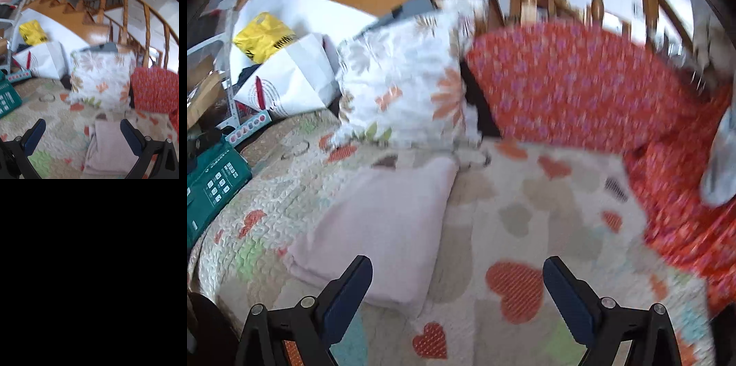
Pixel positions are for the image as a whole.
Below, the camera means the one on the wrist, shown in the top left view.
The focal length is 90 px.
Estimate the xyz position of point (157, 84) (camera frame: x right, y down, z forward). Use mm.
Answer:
(519, -46, 521)

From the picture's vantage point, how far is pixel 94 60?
572 millimetres

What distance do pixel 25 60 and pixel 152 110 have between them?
1070 millimetres

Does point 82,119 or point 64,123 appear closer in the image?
point 64,123

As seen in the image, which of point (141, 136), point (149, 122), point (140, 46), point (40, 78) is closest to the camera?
point (141, 136)

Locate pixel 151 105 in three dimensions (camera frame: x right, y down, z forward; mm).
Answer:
(506, 123, 581)

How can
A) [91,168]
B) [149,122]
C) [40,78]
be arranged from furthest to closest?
[40,78] → [149,122] → [91,168]

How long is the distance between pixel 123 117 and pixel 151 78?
0.36 meters

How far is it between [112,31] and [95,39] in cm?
19.2

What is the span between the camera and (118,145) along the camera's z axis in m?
0.29

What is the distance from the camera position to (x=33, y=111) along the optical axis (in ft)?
1.20

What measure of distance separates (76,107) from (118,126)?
10.06 inches

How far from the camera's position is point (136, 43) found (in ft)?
5.62

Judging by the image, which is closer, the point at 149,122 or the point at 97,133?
the point at 97,133

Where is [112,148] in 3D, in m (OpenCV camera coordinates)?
(0.092, 0.222, 0.276)

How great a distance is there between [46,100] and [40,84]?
0.19 meters

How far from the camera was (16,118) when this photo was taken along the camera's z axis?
0.28m

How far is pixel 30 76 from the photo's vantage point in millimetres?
551

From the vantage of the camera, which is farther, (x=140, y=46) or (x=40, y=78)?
(x=140, y=46)

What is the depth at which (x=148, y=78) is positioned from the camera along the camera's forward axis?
0.54m

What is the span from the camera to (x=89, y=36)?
683mm

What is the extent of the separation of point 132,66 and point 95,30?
0.45 meters

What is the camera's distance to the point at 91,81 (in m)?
0.56
